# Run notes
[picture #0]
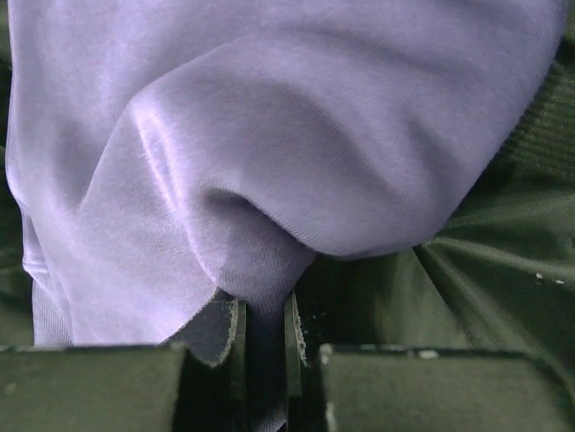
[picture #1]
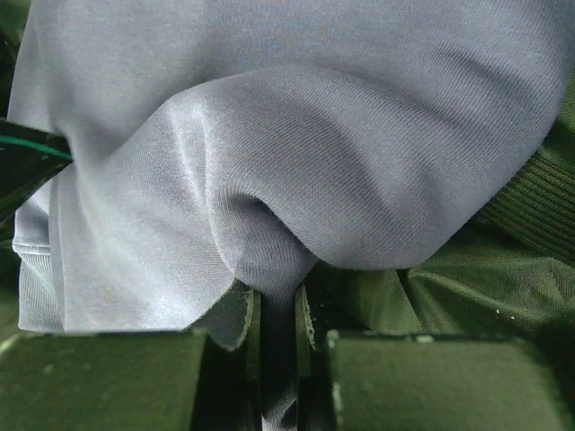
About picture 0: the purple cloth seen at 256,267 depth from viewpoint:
0.112 meters
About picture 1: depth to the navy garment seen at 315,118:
0.113 meters
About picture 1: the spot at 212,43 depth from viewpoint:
0.146 meters
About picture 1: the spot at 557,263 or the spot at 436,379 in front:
the spot at 436,379
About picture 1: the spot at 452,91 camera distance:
0.105 meters
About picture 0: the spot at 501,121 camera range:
0.105 meters
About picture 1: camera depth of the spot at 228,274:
0.150 meters
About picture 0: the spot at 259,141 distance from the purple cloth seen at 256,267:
0.037 meters
